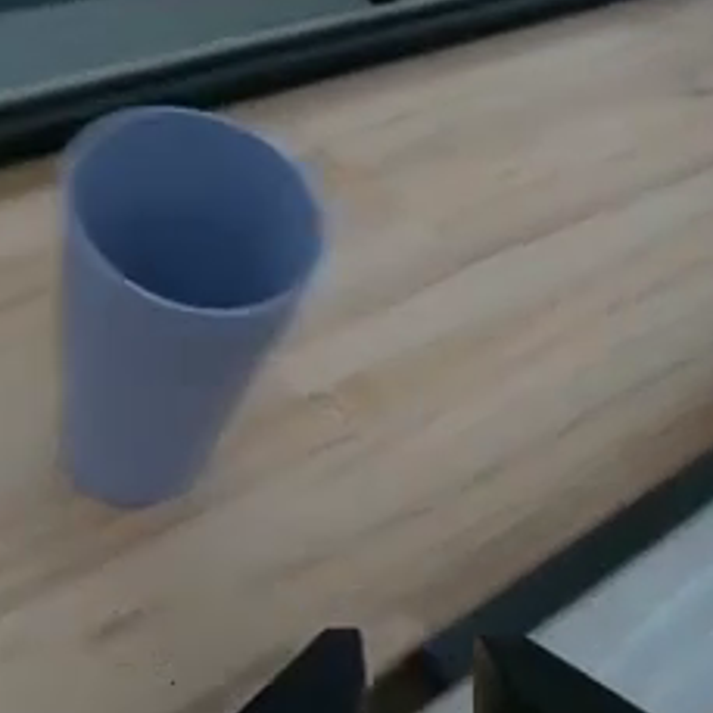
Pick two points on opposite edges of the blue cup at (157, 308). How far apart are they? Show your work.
True span: about 6.8 cm
Edges: (63, 306), (294, 311)
Span in the image = sqrt((294 - 63)^2 + (311 - 306)^2) = 231 px
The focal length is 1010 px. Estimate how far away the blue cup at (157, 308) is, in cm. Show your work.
Distance from the camera = focal length * true span / span in the image = 1010 * 6.8 / 231 = 29.7 cm
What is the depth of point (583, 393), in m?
0.481
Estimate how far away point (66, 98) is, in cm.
44.9
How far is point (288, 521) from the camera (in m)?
0.400
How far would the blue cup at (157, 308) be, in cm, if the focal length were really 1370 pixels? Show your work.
Distance from the camera = focal length * true span / span in the image = 1370 * 6.8 / 231 = 40.3 cm
